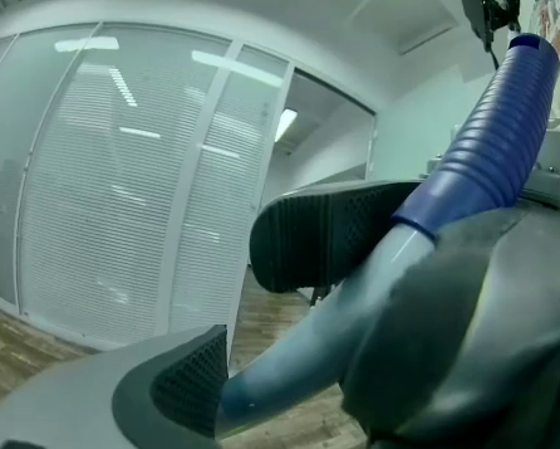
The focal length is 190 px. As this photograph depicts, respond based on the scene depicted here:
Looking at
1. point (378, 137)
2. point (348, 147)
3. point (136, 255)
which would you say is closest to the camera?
point (136, 255)

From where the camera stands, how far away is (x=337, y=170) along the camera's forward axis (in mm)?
3075

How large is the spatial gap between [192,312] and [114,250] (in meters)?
0.668

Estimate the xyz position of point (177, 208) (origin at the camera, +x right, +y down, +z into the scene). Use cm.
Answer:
(-65.1, -10.8, 112.1)

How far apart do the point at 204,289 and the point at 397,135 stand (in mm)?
1928

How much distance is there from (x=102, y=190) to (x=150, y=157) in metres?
0.393

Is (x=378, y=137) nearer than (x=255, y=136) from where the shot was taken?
No

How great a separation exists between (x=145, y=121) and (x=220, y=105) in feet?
1.745

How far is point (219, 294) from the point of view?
122.7 cm

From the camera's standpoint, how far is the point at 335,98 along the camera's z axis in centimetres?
313.9

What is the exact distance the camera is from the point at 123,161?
1.006 meters

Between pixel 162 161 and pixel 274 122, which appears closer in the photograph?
pixel 162 161

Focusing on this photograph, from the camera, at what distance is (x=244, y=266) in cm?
128.5

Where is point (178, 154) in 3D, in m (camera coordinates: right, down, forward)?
(-0.656, -0.464, 1.114)

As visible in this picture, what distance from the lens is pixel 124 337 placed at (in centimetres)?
98.2

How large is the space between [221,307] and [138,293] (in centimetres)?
57.5

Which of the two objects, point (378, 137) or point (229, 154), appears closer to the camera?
point (229, 154)

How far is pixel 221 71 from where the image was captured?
1.170m

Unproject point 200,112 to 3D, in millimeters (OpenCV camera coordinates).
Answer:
(-541, -770, 1141)

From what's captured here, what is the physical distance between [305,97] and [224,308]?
12.363 feet

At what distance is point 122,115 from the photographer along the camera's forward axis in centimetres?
98.0

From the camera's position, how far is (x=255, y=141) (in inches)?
50.68

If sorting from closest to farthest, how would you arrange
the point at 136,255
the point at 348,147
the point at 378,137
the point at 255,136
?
the point at 136,255, the point at 255,136, the point at 378,137, the point at 348,147
